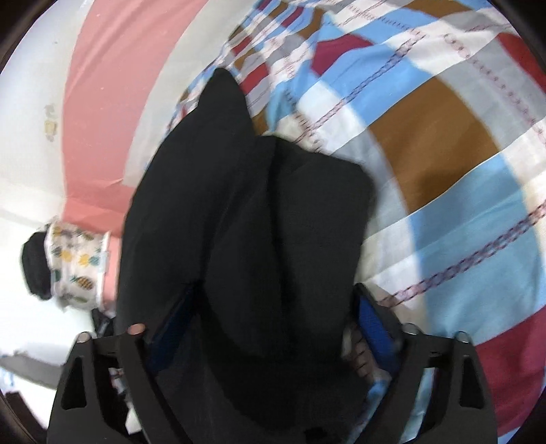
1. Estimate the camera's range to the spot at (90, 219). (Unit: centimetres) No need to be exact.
It's about 109cm away.
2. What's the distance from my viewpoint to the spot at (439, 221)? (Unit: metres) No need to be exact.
I'd estimate 0.08m.
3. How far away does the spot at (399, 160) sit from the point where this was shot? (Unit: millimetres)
102mm, roughly.
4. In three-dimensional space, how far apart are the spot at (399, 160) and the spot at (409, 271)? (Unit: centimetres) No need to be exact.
Best guess: 6cm.
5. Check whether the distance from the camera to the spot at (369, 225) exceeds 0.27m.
No.
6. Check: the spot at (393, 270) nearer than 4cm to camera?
No.
